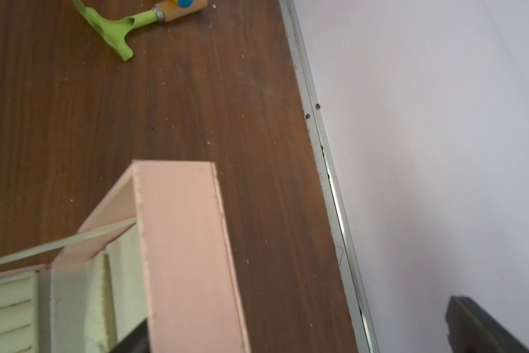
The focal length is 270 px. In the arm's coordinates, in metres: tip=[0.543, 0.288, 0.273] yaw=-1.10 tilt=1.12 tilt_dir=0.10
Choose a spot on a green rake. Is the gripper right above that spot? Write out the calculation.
Green rake: at (112, 28)
Where the gripper would land: (155, 313)
Error right in the image ≈ -0.131 m
Error up in the image ≈ 0.287 m
Image right, in the arm's axes = (cos(yaw), sin(yaw)) = (cos(-1.10), sin(-1.10)) = (0.454, -0.891)
Image up, in the arm's axes = (-sin(yaw), cos(yaw)) = (0.891, 0.454)
Move = error right × image right + error up × image up = -0.131 × (0.454, -0.891) + 0.287 × (0.891, 0.454) = (0.196, 0.247) m
Goal = tip + move = (0.543, 0.288) + (0.196, 0.247) = (0.739, 0.535) m
Distance to move = √(0.196² + 0.247²) = 0.315 m
Lined up (within 0.02 m)? 0.315 ≥ 0.02, so no
